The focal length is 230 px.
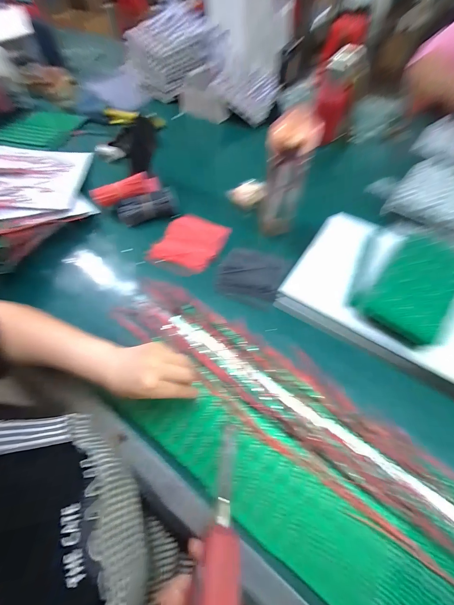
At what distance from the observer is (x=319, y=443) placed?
1.028ft

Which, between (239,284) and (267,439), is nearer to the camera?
(267,439)

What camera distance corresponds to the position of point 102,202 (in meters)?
0.53

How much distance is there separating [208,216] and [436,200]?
47.5cm

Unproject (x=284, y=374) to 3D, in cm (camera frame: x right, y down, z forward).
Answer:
(8.8, 10.9, 35.8)

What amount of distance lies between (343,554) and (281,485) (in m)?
0.09

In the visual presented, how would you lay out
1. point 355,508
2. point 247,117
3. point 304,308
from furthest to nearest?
1. point 247,117
2. point 304,308
3. point 355,508

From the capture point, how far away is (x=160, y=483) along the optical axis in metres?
0.29

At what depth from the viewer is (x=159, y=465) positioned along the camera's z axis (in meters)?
0.30

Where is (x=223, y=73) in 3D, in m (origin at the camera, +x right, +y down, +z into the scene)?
(-0.010, -0.667, 0.683)

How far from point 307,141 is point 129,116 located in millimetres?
658

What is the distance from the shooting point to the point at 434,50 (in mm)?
756

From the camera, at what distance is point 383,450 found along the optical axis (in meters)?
0.31

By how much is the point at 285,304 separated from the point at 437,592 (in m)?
0.36

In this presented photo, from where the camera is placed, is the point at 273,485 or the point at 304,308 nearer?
the point at 273,485

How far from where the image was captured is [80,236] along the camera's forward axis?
510 mm

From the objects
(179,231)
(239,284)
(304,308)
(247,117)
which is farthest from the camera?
(247,117)

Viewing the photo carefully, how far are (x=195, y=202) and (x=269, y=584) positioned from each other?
61.7 centimetres

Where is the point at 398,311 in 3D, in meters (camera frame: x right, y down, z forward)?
(0.255, 0.013, 0.349)

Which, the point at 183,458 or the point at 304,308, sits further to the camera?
the point at 304,308

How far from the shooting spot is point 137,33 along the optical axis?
73.7cm

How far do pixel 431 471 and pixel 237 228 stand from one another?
0.51 metres

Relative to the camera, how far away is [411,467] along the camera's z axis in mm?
296
